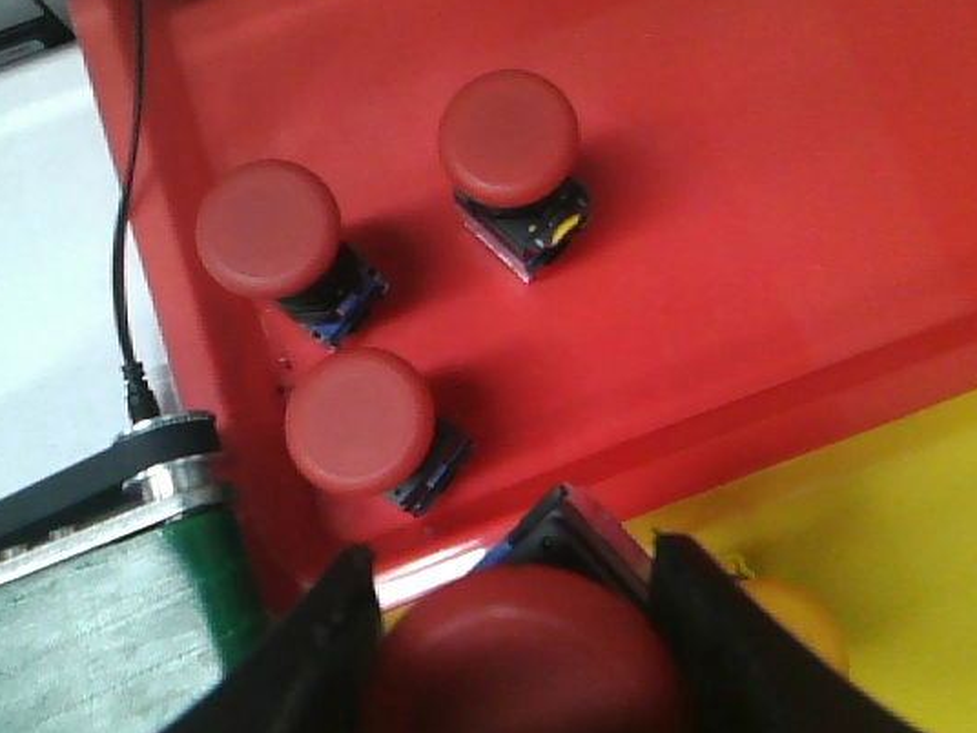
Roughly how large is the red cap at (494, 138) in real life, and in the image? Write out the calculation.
Actual size ≈ 3.7 cm
Edges: (440, 138), (578, 138)
Apparent size = 578 - 440 = 138 px
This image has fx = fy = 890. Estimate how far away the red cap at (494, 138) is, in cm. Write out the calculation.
Depth = focal length * actual size / apparent size = 890 * 3.7 / 138 = 23.9 cm
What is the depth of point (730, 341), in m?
0.30
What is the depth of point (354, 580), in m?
0.10
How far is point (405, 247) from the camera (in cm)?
31.2
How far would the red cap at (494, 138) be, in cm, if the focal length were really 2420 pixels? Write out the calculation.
Depth = focal length * actual size / apparent size = 2420 * 3.7 / 138 = 64.9 cm
